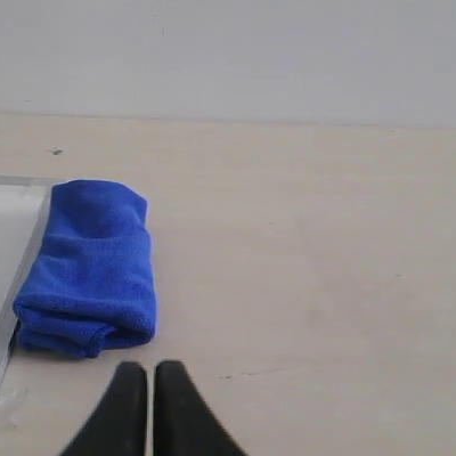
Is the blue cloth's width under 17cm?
yes
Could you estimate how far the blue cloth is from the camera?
approx. 35.4cm
